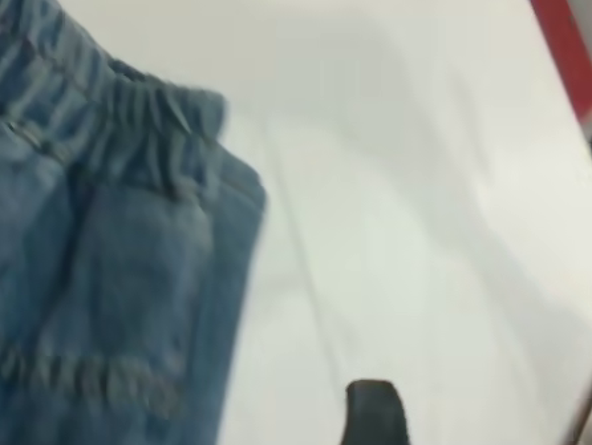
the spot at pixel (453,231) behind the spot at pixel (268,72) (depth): 3.9 inches.
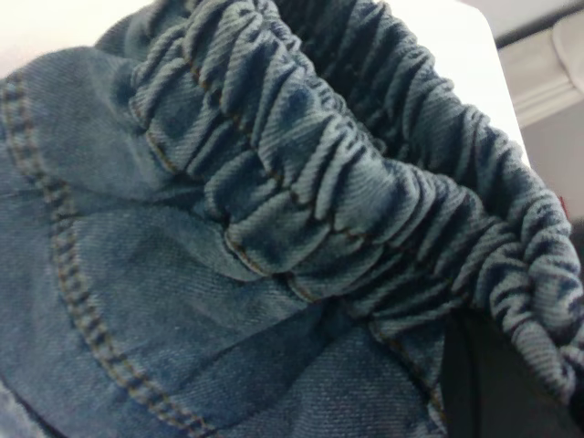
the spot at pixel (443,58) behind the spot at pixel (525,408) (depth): 24.4 inches.
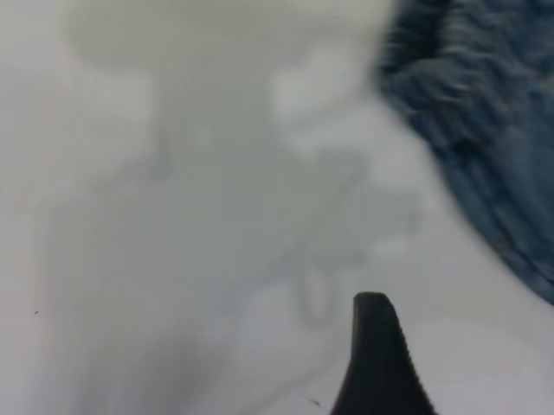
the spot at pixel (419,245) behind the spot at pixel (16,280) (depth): 1.5 inches.
